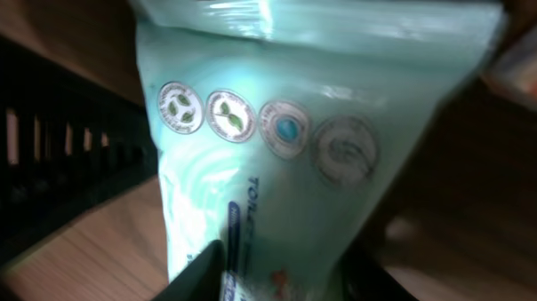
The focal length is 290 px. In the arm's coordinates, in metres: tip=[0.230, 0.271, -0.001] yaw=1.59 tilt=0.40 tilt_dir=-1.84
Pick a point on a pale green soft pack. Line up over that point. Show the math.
Pale green soft pack: pixel (292, 115)
Going straight down, the gripper lands at: (277, 264)
Gap right in the image ≈ 0.006 m
Gap up in the image ≈ 0.050 m
Image right, in the arm's axes = (cos(yaw), sin(yaw)) = (cos(1.59), sin(1.59)) = (-0.019, 1.000)
Image up, in the arm's axes = (-sin(yaw), cos(yaw)) = (-1.000, -0.019)
Move = gap right × image right + gap up × image up = 0.006 × (-0.019, 1.000) + 0.050 × (-1.000, -0.019) = (-0.050, 0.005) m
Goal = tip + move = (0.230, 0.271) + (-0.050, 0.005) = (0.180, 0.276) m
Length of the move = √((-0.050)² + 0.005²) = 0.050 m
Already lined up (within 0.02 m)? 0.050 ≥ 0.02, so no
